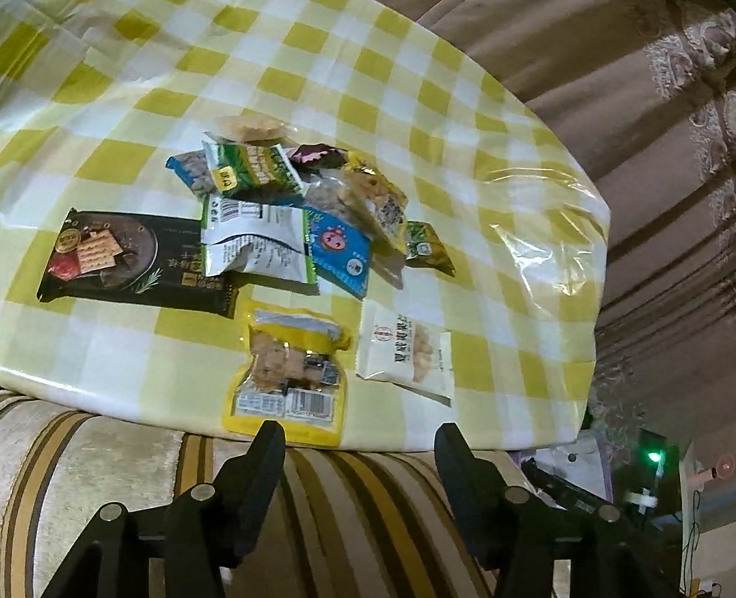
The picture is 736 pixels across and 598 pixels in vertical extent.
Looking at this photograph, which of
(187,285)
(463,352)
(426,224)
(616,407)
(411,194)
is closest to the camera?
(187,285)

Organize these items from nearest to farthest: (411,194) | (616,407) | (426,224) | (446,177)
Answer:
(426,224), (411,194), (446,177), (616,407)

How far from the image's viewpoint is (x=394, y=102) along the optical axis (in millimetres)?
439

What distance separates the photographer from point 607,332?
117.7 centimetres

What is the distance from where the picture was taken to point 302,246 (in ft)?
0.73

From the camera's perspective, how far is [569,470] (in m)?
0.48

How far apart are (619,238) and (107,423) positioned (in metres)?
1.03

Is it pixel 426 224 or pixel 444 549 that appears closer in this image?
pixel 444 549

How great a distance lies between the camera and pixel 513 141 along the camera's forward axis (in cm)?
48.2

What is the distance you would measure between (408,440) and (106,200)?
27.7cm

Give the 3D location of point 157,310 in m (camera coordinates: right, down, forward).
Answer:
(-0.123, 0.003, 0.168)

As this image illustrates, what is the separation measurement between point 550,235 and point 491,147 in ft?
0.57

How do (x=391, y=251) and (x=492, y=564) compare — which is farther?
(x=391, y=251)

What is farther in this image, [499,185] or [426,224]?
[499,185]

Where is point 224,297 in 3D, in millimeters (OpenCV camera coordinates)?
(-85, -2, 184)

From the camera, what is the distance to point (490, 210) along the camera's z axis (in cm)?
45.8

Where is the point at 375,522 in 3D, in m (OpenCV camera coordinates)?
(0.004, 0.099, 0.125)

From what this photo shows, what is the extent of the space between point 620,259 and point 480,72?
733 mm

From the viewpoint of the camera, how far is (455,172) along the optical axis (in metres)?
0.47

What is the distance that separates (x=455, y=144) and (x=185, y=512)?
534 millimetres

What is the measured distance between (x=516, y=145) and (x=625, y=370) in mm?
1492

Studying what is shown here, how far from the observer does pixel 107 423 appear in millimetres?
119

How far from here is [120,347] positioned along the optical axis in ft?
0.48
